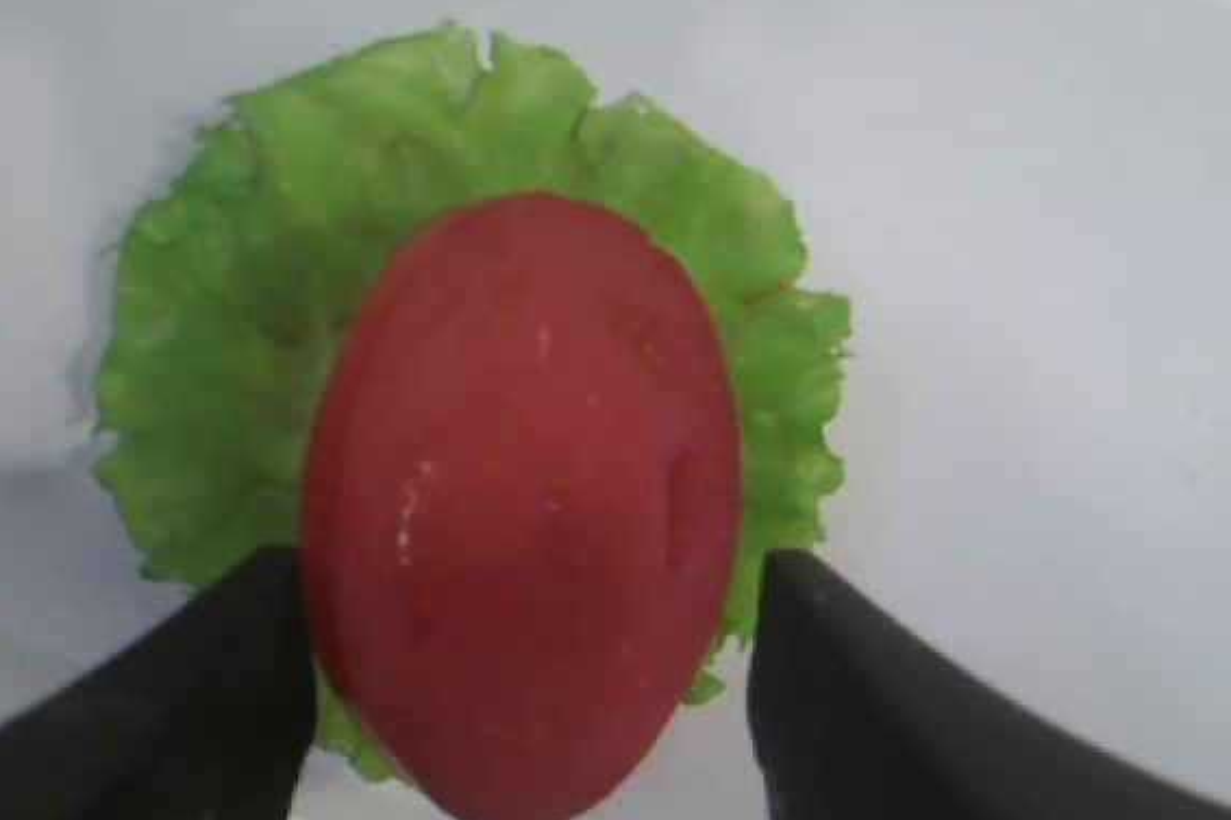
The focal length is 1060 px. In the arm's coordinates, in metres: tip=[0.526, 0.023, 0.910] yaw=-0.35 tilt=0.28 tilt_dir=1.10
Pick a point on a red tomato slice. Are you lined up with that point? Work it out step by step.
Red tomato slice: pixel (525, 510)
Spot straight below the gripper: (537, 628)
Error right in the image: about -0.001 m
Error up in the image: about 0.014 m
Image right, in the arm's axes = (cos(yaw), sin(yaw)) = (cos(-0.35), sin(-0.35)) = (0.939, -0.343)
Image up, in the arm's axes = (-sin(yaw), cos(yaw)) = (0.343, 0.939)
Move = error right * image right + error up * image up = -0.001 * (0.939, -0.343) + 0.014 * (0.343, 0.939) = (0.004, 0.013) m
Target = tip + move = (0.526, 0.023) + (0.004, 0.013) = (0.530, 0.036) m
Distance to move = sqrt(0.004^2 + 0.013^2) = 0.014 m
Lined up (within 0.02 m)? 0.014 < 0.02, so yes
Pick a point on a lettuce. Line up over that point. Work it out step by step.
Lettuce: pixel (275, 290)
Spot straight below the gripper: (537, 628)
Error right in the image: about -0.039 m
Error up in the image: about 0.039 m
Image right, in the arm's axes = (cos(yaw), sin(yaw)) = (cos(-0.35), sin(-0.35)) = (0.939, -0.343)
Image up, in the arm's axes = (-sin(yaw), cos(yaw)) = (0.343, 0.939)
Move = error right * image right + error up * image up = -0.039 * (0.939, -0.343) + 0.039 * (0.343, 0.939) = (-0.023, 0.050) m
Target = tip + move = (0.526, 0.023) + (-0.023, 0.050) = (0.503, 0.073) m
Distance to move = sqrt((-0.023)^2 + 0.050^2) = 0.055 m
Lined up before moving (within 0.02 m)? 0.055 >= 0.02, so no
